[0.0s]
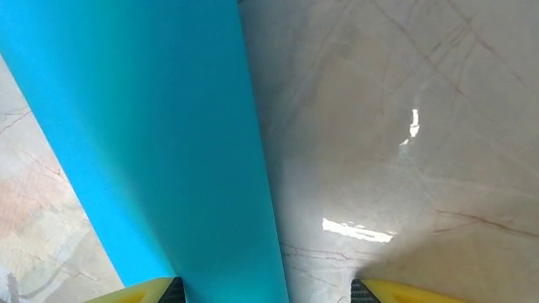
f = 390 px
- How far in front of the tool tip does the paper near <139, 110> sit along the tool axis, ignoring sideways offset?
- Roughly 0.011 m.
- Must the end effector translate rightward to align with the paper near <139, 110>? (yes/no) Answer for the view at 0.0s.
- No.
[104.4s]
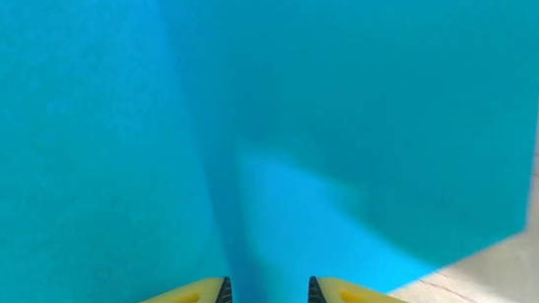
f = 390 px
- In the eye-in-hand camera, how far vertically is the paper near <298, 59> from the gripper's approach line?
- Up by 0.050 m.
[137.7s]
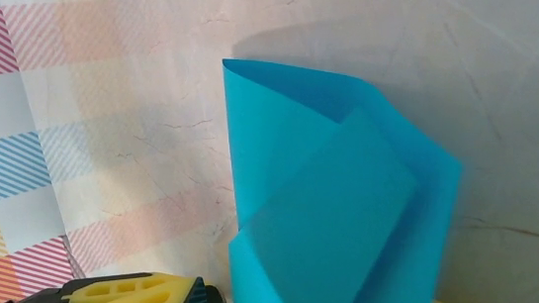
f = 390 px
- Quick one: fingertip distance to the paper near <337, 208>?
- Roughly 0.032 m.
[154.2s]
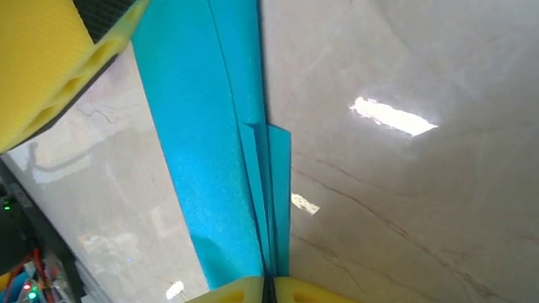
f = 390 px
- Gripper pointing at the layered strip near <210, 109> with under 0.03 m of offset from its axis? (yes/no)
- No.
